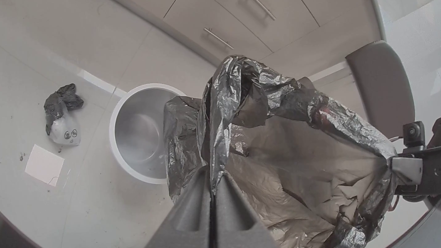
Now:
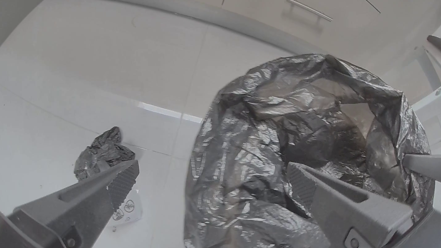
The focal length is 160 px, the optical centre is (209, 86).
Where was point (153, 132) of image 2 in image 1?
[96, 92]
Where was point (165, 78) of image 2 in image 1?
[111, 59]
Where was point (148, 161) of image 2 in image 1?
[90, 109]
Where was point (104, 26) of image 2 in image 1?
[76, 6]
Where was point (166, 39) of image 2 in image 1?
[119, 30]
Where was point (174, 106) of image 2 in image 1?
[113, 78]
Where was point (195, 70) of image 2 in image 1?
[133, 58]
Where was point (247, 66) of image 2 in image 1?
[170, 63]
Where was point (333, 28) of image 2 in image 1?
[236, 53]
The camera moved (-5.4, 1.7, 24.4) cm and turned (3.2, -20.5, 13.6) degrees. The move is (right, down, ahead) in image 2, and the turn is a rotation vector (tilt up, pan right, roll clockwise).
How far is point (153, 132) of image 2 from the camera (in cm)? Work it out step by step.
In image 1: (96, 92)
Lens distortion: too large to triangulate
Depth by eye ≈ 34.6 cm
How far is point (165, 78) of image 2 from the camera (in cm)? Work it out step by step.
In image 1: (111, 59)
Lens distortion: too large to triangulate
Depth by eye ≈ 42.0 cm
